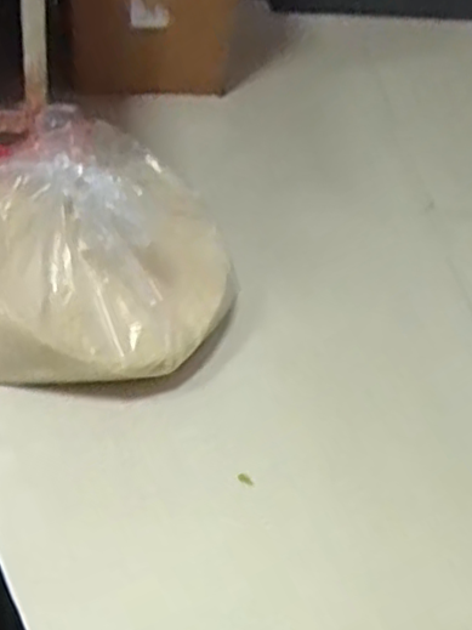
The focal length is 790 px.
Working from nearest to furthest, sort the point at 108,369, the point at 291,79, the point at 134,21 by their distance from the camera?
1. the point at 108,369
2. the point at 134,21
3. the point at 291,79

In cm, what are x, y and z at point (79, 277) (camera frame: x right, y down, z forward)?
(-20.0, -4.7, 101.7)

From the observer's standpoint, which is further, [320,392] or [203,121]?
[203,121]

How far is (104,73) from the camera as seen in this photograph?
1.53 metres

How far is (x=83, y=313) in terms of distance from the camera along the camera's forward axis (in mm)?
1002

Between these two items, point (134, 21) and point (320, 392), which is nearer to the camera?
point (320, 392)

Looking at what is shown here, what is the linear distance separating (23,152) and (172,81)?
1.967 ft

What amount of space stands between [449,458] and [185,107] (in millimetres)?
786

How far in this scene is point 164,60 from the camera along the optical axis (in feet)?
5.10

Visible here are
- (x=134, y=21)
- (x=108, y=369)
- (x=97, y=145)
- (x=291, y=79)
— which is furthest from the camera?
(x=291, y=79)

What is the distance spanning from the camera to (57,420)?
1058 millimetres

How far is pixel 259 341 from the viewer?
1.16 metres

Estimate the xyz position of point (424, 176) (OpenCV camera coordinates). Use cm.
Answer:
(33.0, -23.8, 154.1)

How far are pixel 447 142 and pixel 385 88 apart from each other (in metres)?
0.16

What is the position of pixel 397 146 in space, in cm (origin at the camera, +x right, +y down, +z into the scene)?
(28.8, -29.8, 157.9)

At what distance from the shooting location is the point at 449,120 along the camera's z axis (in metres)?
1.62

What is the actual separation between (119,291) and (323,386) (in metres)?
0.32

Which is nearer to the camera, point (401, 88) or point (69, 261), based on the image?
point (69, 261)

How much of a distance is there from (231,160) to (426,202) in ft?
1.16

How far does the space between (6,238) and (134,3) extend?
1.895 ft

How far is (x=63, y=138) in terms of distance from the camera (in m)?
1.09

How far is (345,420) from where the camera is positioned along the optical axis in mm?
1123

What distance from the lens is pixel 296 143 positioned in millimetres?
1550
